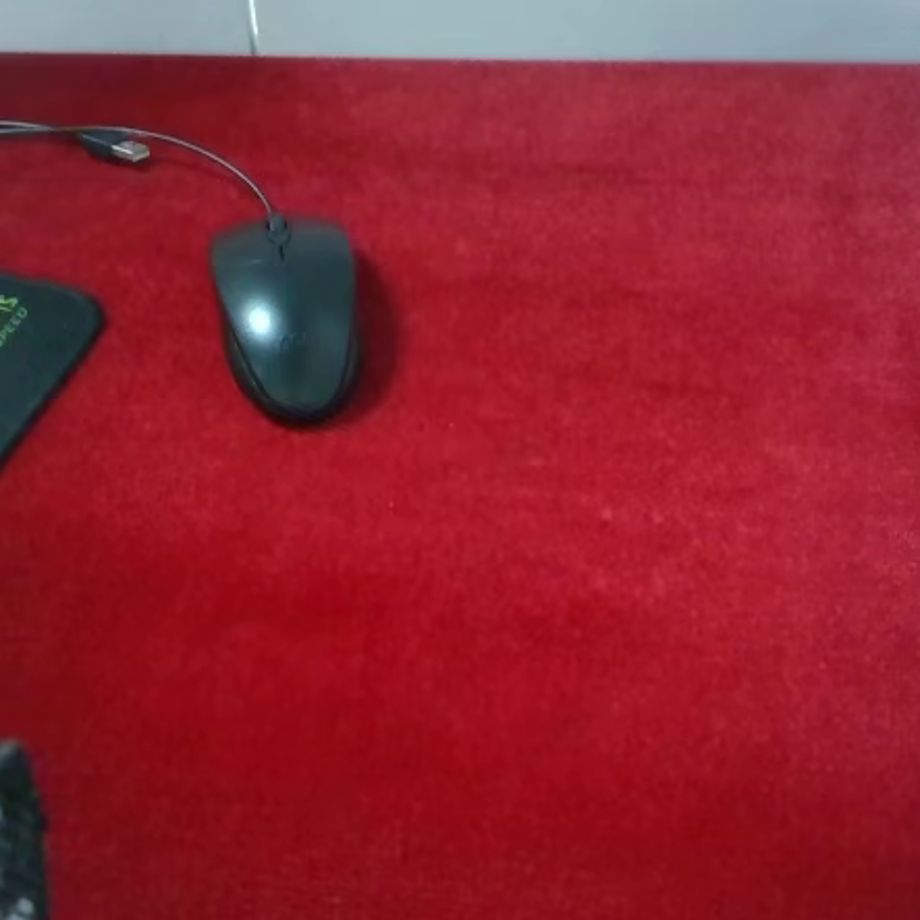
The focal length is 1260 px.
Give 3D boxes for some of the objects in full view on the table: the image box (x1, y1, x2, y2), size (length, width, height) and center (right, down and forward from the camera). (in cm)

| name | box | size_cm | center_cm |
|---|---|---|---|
| black computer mouse | [212, 216, 359, 424] | [8.8, 5.4, 3.8] | [-6.6, -5.5, 50.0] |

